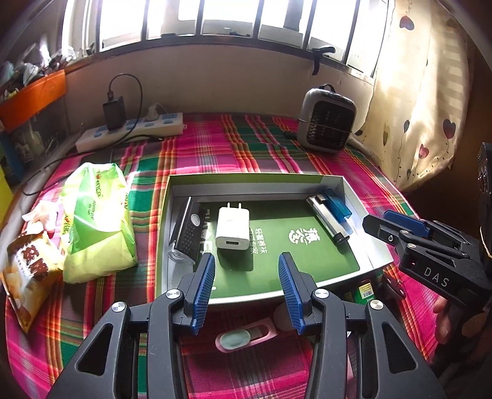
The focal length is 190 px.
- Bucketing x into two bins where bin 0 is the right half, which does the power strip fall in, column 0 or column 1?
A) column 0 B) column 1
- B) column 1
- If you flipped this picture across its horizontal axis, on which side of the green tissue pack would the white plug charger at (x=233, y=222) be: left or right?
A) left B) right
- B) right
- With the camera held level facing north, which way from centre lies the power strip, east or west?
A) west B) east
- A) west
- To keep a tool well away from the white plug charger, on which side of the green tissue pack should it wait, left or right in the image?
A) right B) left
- B) left
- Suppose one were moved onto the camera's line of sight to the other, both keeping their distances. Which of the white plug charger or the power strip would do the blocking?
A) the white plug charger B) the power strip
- A) the white plug charger
